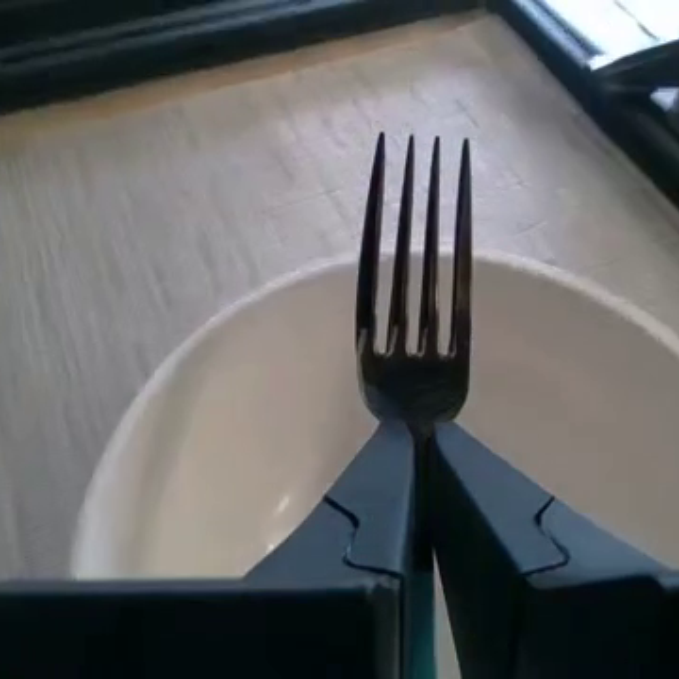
> How far must the end effector move forward until its tips are level with the fork seen at (414, 376)?
0.007 meters
> In tool terms, how much left/right and up/down until the tool tip points at the fork seen at (414, 376)?
0.002 meters to the left, 0.011 meters up
> How much more must the gripper move forward for its fingers to be level with the white bowl seen at (606, 412)?
a: 0.012 meters b: 0.052 meters c: 0.025 meters d: 0.006 meters
b
> Gripper needs to go left or right to reach the white bowl seen at (606, 412)?
a: left b: right
b
